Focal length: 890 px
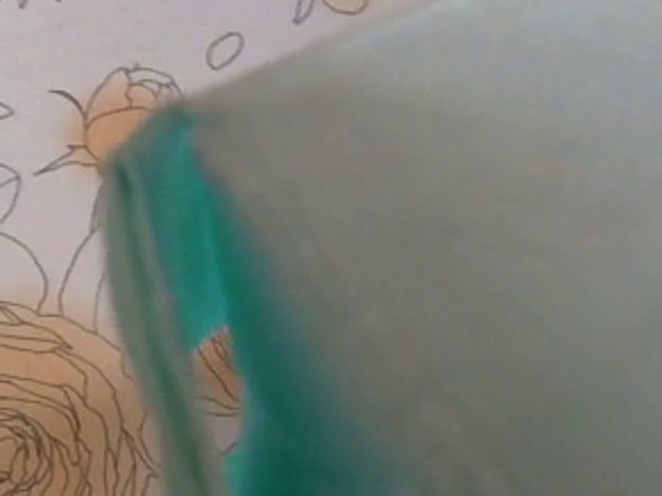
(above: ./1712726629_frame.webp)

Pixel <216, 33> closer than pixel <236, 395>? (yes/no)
no
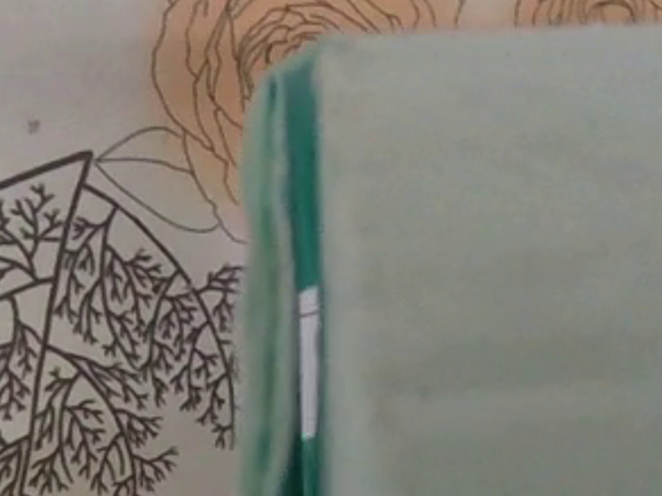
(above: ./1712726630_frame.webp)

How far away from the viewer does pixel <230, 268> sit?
I'd say 108 mm.
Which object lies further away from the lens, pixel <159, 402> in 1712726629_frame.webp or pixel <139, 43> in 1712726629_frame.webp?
Pixel <139, 43> in 1712726629_frame.webp.
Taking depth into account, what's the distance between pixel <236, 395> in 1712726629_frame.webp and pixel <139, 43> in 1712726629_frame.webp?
It's about 63 mm.
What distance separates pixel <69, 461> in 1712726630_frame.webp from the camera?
Somewhere near 102 mm.
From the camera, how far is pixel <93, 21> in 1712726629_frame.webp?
Around 151 mm.
